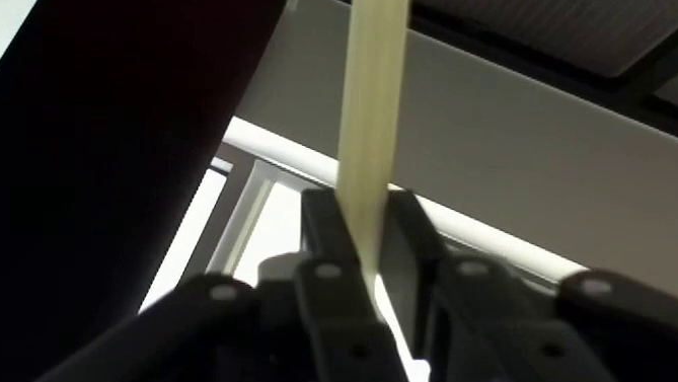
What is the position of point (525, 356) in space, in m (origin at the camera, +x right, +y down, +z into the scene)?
(0.023, 0.021, 0.102)

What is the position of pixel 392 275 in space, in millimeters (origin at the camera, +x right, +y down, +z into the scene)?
(11, 17, 160)

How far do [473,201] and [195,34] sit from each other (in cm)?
47.8

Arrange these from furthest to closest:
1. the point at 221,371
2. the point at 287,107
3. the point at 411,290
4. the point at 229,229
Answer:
1. the point at 229,229
2. the point at 287,107
3. the point at 411,290
4. the point at 221,371

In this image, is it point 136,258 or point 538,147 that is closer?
point 136,258

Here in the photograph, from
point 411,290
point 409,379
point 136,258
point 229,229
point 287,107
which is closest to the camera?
point 409,379

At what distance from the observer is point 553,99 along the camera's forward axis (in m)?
1.207

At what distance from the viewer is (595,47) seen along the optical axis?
3.707 feet

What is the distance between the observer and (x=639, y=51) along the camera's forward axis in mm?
1111

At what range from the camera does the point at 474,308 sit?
120 millimetres

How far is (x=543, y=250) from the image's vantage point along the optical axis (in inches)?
45.37

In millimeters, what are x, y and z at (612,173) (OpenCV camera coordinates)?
(407, -28, 1201)

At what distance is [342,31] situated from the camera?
1156mm

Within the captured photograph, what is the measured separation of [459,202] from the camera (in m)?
1.136

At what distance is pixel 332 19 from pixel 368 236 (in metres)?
1.032

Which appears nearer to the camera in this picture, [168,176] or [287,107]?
[168,176]

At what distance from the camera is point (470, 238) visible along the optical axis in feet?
3.829

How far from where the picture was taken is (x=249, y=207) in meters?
1.207

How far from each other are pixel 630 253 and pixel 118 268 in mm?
753

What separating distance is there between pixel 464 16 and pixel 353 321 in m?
1.100

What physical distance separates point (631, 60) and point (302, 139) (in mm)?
485

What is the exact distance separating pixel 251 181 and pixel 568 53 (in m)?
0.519
